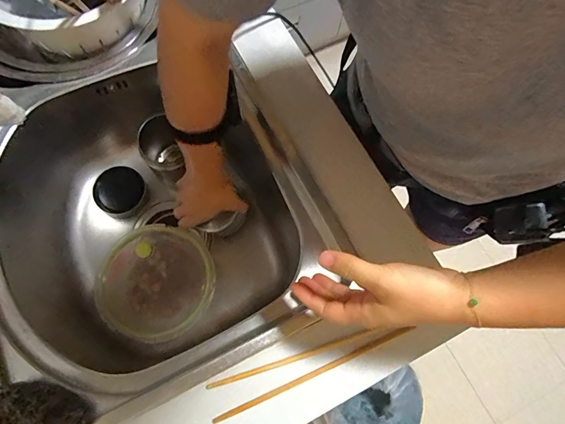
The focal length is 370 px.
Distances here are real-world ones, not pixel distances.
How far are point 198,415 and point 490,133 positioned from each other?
1.248 feet

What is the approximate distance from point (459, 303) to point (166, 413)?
304 millimetres

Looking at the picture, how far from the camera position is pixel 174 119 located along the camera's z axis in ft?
1.258

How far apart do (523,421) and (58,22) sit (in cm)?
149.0

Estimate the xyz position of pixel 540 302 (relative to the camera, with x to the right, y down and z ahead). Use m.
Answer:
(0.176, 0.062, 0.260)

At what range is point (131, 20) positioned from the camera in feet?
1.804

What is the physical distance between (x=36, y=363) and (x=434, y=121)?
0.482 metres

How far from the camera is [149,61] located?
0.531 m

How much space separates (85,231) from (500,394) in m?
1.254

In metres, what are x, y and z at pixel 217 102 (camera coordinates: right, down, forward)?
(-0.069, -0.117, 0.389)

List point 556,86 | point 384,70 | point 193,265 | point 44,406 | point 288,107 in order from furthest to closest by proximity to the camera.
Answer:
point 193,265 > point 288,107 > point 44,406 > point 384,70 > point 556,86

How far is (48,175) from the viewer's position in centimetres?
58.5

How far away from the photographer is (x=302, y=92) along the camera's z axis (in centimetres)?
53.8

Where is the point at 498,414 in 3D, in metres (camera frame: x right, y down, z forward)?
(0.651, 0.613, 1.144)

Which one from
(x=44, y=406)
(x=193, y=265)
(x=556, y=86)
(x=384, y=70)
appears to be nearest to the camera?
(x=556, y=86)

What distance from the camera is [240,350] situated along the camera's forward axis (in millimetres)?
399

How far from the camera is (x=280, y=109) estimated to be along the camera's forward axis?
53.3cm

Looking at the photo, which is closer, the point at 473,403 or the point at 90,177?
the point at 90,177

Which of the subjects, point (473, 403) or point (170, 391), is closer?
point (170, 391)

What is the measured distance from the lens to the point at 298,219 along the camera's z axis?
466mm

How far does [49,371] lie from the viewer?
39.4 cm

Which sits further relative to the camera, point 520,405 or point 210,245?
point 520,405

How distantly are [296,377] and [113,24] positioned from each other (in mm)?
540
